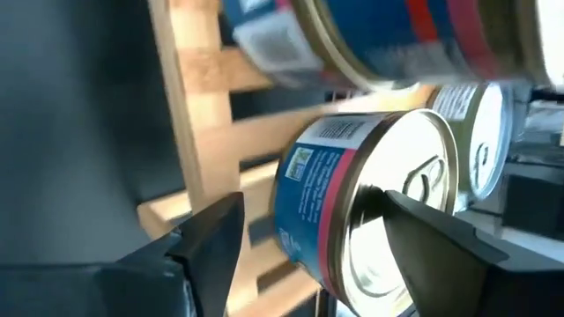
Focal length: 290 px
**Find: distance between gripper tips and the blue-and-red salmon tin at (x=416, y=39). [centimetres] Use a full sentence.**
The straight-line distance between the gripper tips and the blue-and-red salmon tin at (x=416, y=39) is 6.7 cm.

**Please tell me if, in the camera image, the end effector must shift up or down to be aimed at the can at (x=386, y=151). Use a full sentence.**
From the wrist cam's viewpoint, getting the tool on the can at (x=386, y=151) means going up.

**How far left/right must the TCP travel to sit in line with the can at (x=386, y=151) (centimetres)? Use a full sentence.**
The side offset from the fingertips to the can at (x=386, y=151) works out to 2.8 cm right.

